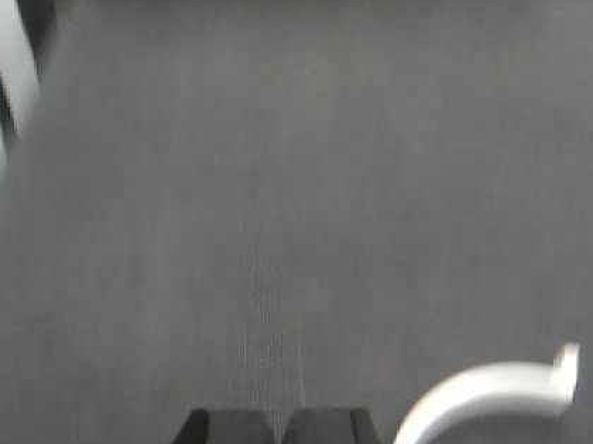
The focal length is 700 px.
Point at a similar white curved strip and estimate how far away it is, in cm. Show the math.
Location: (503, 386)
Edges: (394, 442), (578, 364)
Size in pixels = sqrt((578 - 394)**2 + (442 - 364)**2) = 200 px
Actual size ~ 11.8 cm
Distance from the camera = focal length * actual size / size in pixels = 700 * 11.8 / 200 = 41.3 cm
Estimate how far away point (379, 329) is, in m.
0.440
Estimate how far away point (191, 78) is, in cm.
65.9
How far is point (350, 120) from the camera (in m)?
0.604
